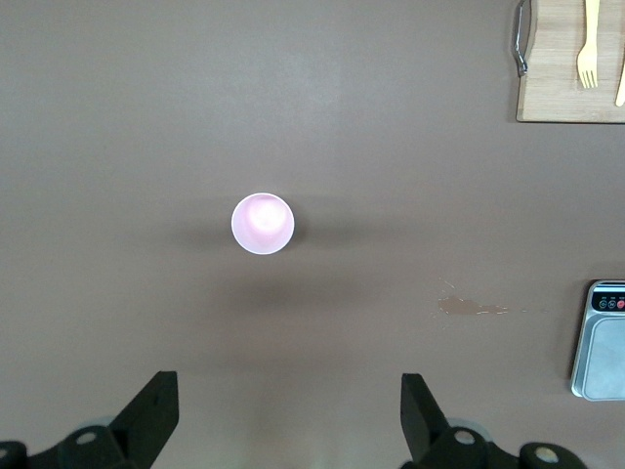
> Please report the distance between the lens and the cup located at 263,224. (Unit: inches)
In this image, the depth of the cup located at 263,224 is roughly 21.1 in.
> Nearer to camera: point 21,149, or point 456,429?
From the camera's viewpoint, the closer of point 21,149 and point 456,429 is point 456,429.
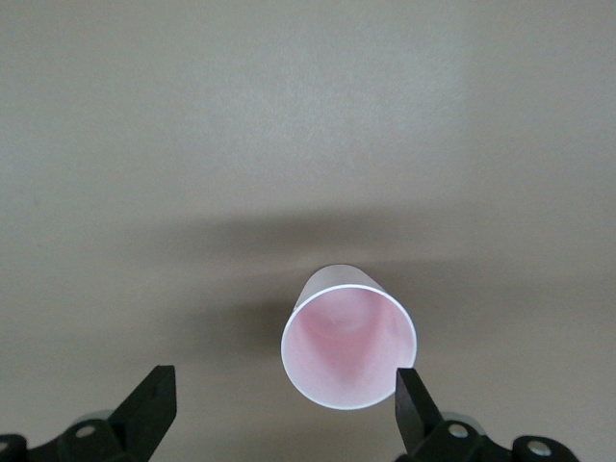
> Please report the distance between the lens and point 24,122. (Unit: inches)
In this image, the depth of point 24,122 is roughly 10.3 in.
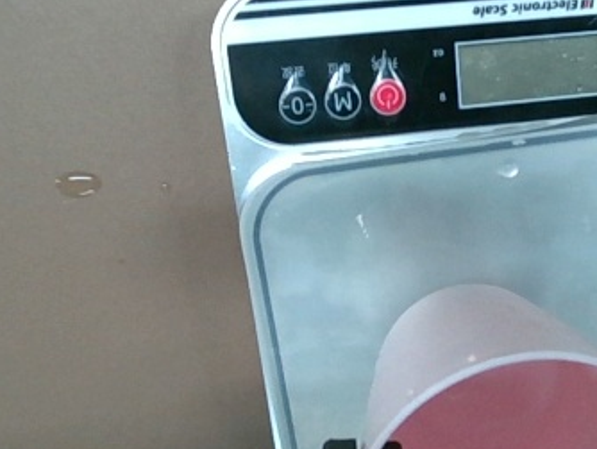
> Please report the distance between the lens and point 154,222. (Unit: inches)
In this image, the depth of point 154,222 is roughly 10.0 in.
